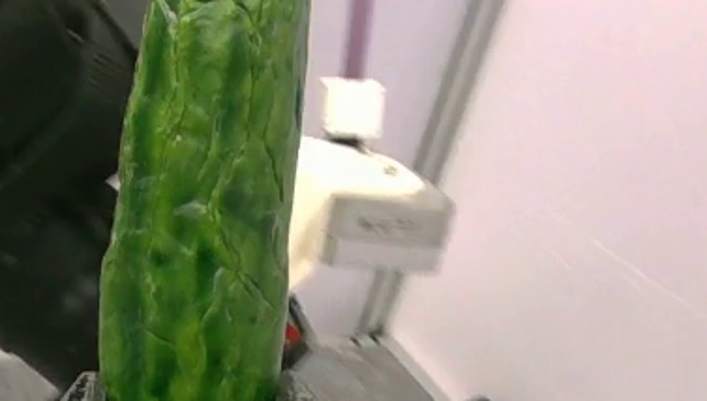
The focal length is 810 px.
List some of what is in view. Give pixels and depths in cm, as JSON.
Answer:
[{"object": "cucumber", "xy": [210, 222], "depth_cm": 11.7}]

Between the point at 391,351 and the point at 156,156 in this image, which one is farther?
the point at 391,351

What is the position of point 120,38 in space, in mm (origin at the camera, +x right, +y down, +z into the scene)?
(-52, -36, 180)

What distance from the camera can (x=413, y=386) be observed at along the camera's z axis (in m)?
0.91

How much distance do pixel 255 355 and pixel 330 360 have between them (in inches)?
31.77

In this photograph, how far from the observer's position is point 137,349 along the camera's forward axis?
11.9 cm

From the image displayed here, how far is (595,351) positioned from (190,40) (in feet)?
2.38

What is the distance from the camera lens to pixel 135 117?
0.12m

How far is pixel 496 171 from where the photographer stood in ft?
2.96

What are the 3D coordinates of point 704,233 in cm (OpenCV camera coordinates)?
(27.3, 2.9, 70.4)

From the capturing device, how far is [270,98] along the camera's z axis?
12.0 centimetres

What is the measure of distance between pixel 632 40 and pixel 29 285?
2.174 feet

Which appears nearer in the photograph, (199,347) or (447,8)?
(199,347)

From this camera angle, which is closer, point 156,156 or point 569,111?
point 156,156

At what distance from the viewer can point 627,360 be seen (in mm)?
751

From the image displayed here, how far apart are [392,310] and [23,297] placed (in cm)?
83.5

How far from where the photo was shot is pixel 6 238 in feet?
0.69

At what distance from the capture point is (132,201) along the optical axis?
0.390 feet
